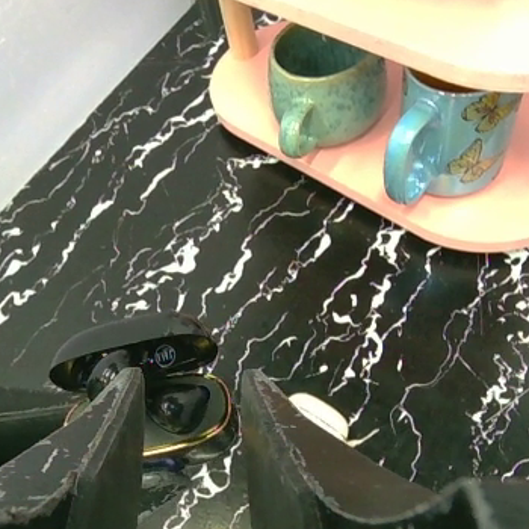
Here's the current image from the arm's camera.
Q: By how much, and which way, is the teal mug at [328, 85] off to the side of the gripper, in inches? Count right as positive.
A: +4.5
Q: What's the along-axis gap between the gripper tips and the teal mug at [328, 85], in inches?
A: 14.6
